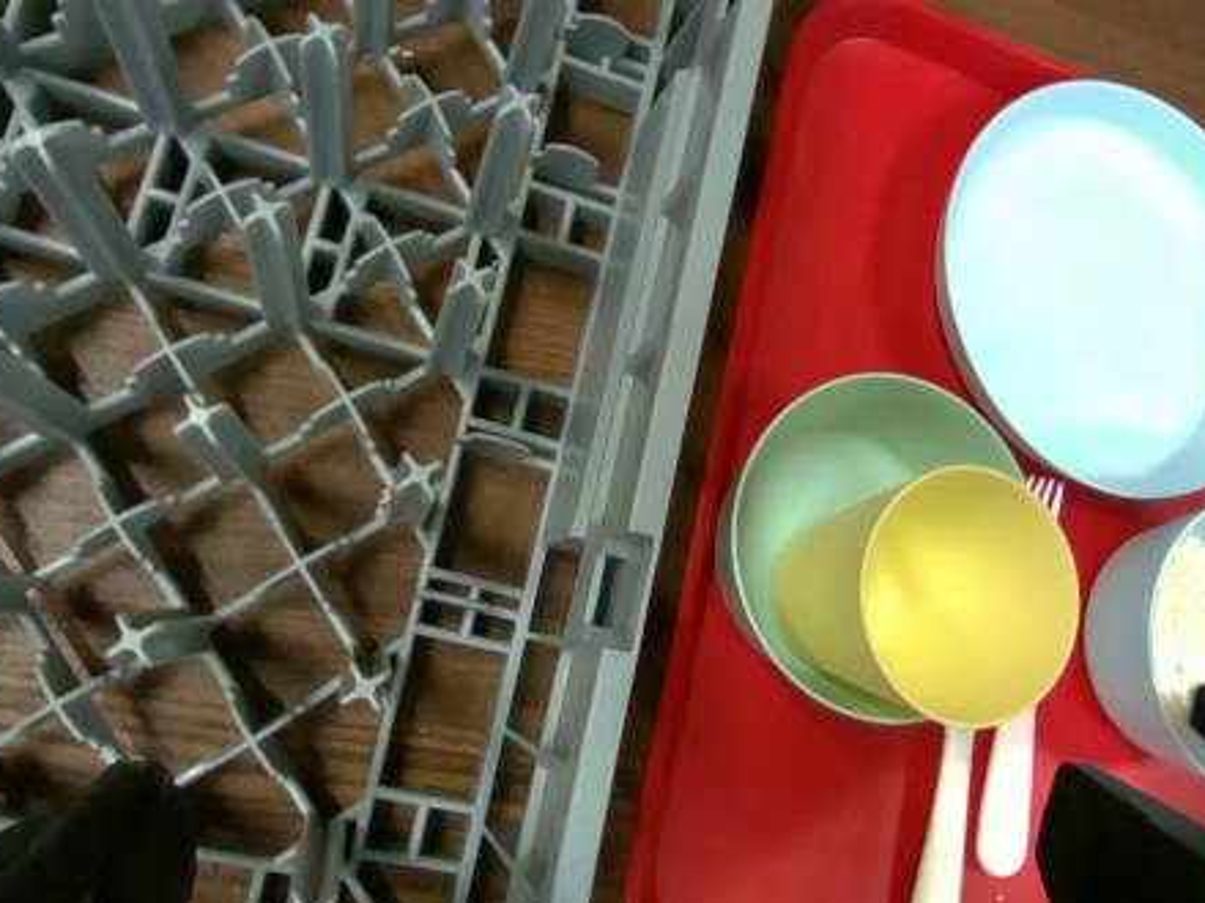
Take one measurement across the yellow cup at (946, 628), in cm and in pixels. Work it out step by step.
Actual span ≈ 7.6 cm
Edge pixels: (880, 495), (994, 723)
Span in the image = sqrt((994 - 880)^2 + (723 - 495)^2) = 255 px
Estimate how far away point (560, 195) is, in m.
0.317
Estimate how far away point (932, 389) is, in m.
0.311
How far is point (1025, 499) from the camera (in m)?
0.272
